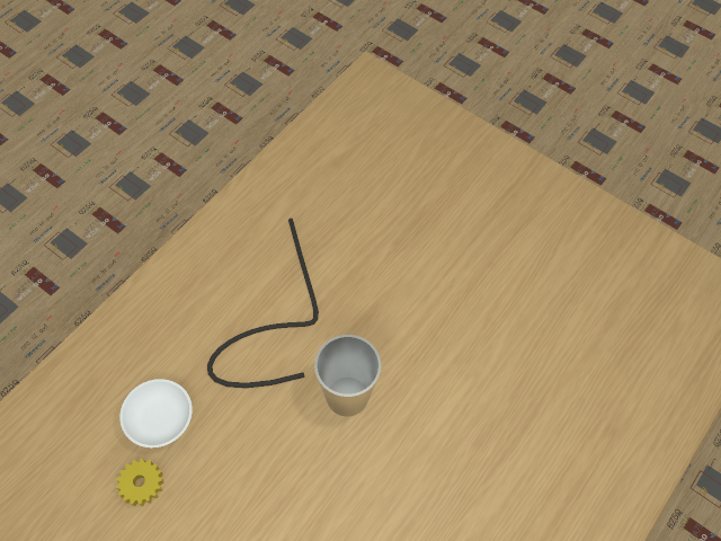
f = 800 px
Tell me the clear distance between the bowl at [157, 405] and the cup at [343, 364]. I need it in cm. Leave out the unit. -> 15.5
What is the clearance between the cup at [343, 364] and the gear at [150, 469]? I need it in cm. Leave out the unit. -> 20.5
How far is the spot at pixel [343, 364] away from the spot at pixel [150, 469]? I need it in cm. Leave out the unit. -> 25.1
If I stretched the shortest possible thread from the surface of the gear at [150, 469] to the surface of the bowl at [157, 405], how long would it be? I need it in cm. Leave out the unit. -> 1.4
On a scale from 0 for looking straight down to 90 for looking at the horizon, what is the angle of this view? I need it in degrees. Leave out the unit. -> 29
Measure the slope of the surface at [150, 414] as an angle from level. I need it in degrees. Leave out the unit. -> 0
